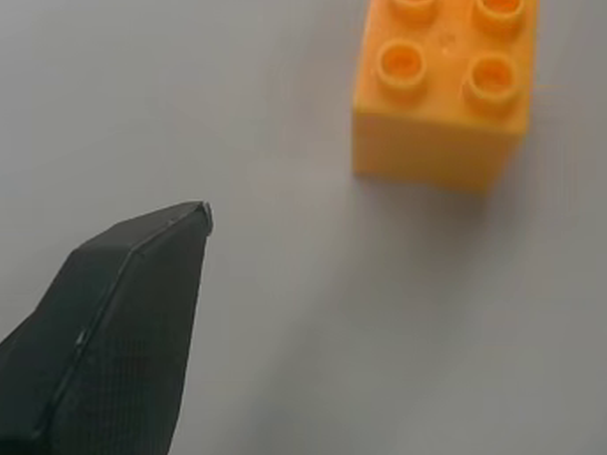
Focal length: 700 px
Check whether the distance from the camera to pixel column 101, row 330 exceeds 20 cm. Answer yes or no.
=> no
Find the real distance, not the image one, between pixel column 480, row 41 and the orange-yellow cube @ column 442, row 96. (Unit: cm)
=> about 1.3 cm
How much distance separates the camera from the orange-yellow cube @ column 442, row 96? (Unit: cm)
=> about 11.8 cm
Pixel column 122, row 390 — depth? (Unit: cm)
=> about 7.1 cm
